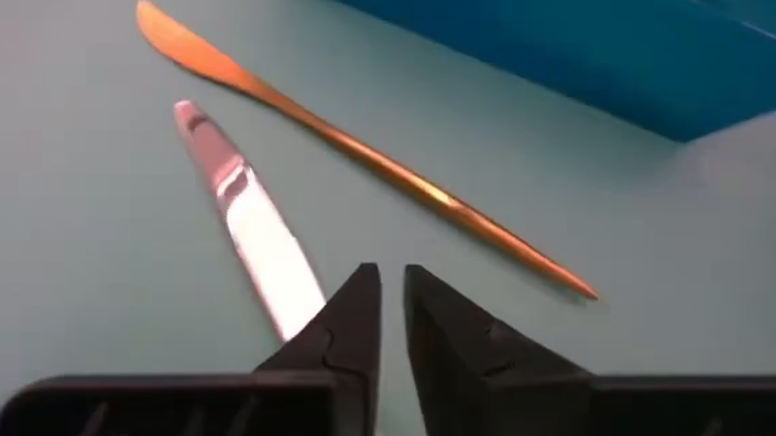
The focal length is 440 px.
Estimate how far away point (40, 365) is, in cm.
12.5
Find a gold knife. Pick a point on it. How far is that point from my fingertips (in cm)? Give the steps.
Where the fingertips would meet: at (393, 282), depth ≈ 11.0 cm
Gold knife: at (362, 146), depth ≈ 17.6 cm
Ahead = object depth - fingertip depth = 17.6 - 11.0 = 6.6 cm
Right of the fingertips ≈ -0.6 cm
Down from the fingertips ≈ -4.2 cm
Distance = √(ahead² + right² + down²) = √(6.6² + (-0.6)² + (-4.2)²) = 7.8 cm
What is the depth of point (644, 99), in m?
0.208
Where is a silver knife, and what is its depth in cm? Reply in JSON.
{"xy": [239, 208], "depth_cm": 15.7}
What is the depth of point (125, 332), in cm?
13.4
